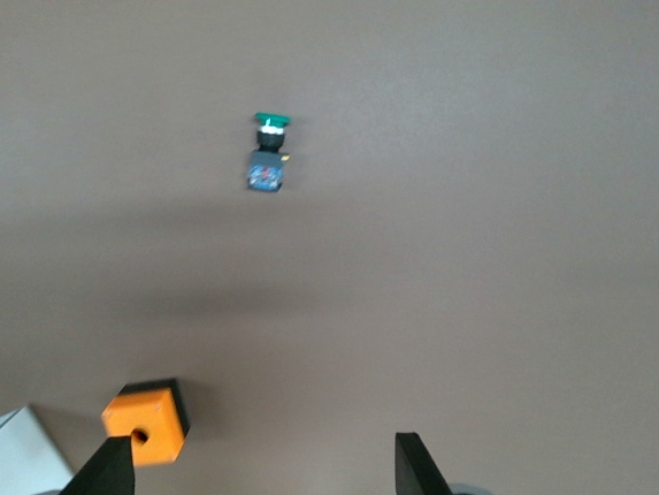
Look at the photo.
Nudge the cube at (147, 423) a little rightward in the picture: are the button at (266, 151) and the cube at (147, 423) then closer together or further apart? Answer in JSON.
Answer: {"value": "closer together"}
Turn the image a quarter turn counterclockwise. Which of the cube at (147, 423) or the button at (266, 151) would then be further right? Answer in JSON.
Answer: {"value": "the cube"}
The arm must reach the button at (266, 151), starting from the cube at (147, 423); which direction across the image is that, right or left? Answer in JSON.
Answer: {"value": "right"}
